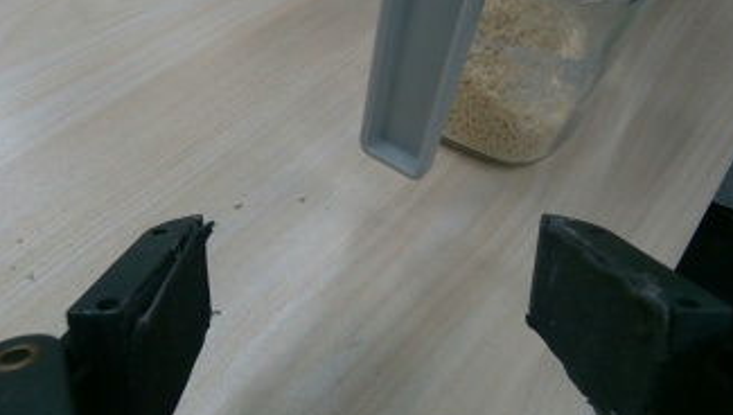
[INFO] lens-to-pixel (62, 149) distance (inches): 6.5
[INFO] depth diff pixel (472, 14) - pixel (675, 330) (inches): 1.6
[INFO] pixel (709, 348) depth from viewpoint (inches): 2.7
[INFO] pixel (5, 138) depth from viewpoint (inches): 6.5
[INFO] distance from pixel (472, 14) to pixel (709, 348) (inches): 2.9
